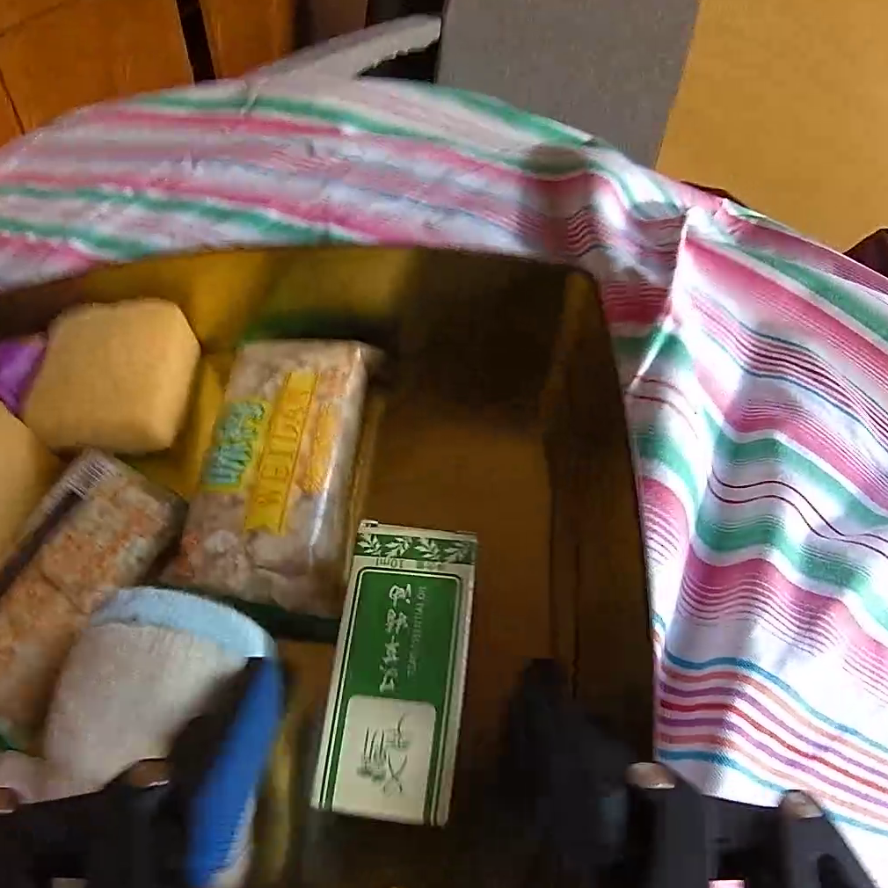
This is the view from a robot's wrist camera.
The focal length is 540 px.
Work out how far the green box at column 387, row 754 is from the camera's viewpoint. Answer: 11.0 cm or so.
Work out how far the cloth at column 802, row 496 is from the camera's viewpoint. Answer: 16.4 cm or so.
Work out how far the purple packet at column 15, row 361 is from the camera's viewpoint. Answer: 17.4 cm or so.
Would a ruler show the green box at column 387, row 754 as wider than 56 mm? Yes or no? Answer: no
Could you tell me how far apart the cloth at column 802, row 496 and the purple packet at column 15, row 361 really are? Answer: 31.6 cm
